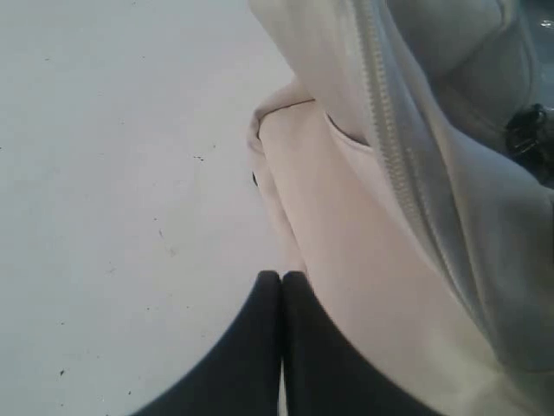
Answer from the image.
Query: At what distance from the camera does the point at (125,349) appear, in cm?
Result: about 21.8 centimeters
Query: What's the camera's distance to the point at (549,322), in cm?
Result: about 12.6 centimeters
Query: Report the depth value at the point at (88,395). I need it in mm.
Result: about 204 millimeters
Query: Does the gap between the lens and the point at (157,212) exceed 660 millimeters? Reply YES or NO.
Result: NO
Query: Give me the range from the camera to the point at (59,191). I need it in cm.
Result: about 29.3 centimeters
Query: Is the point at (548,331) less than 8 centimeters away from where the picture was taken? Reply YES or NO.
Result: NO
